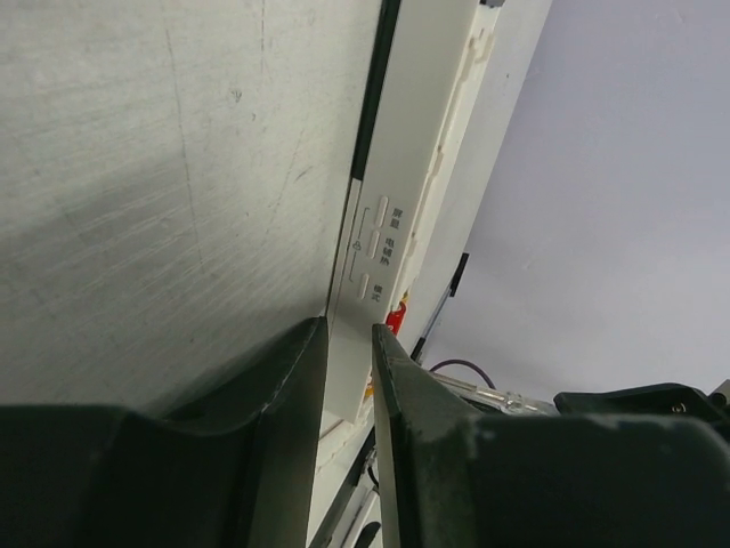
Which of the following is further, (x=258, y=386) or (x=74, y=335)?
(x=258, y=386)

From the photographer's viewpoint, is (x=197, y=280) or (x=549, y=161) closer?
(x=197, y=280)

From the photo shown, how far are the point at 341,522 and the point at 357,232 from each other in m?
0.548

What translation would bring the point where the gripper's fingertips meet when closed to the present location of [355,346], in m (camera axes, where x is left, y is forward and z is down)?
(-0.002, 0.014, 0.007)

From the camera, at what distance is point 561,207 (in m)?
0.638

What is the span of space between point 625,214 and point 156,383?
0.668 metres

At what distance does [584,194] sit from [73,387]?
66.7 centimetres

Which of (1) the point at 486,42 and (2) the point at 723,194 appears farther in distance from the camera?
(2) the point at 723,194

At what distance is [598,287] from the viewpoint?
26.77 inches

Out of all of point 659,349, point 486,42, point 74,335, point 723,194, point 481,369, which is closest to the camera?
point 74,335

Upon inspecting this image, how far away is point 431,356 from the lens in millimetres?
889

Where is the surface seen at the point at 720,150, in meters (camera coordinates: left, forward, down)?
(-0.424, 0.525, -0.153)

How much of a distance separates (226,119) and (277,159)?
0.76 inches

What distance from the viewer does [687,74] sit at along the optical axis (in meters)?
0.501

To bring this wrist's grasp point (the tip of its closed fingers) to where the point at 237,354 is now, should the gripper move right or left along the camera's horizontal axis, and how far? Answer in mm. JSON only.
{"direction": "left", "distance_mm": 25}

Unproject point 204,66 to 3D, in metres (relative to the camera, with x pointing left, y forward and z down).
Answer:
(0.022, 0.062, -0.029)

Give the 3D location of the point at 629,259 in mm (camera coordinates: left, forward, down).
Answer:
(-383, 639, -28)

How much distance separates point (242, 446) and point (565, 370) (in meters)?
0.837

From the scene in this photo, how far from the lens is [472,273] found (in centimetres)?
75.9

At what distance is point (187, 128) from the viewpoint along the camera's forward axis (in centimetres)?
6.3

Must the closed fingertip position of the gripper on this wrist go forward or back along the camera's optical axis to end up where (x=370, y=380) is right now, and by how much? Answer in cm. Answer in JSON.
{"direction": "forward", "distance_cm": 2.1}

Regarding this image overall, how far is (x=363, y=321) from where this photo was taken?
0.155 metres

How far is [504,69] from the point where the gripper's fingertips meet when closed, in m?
0.284

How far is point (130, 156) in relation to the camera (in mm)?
56

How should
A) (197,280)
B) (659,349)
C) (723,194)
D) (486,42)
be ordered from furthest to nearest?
(659,349) > (723,194) > (486,42) > (197,280)

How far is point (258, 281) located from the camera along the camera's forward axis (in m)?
0.102

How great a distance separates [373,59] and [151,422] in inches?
4.01
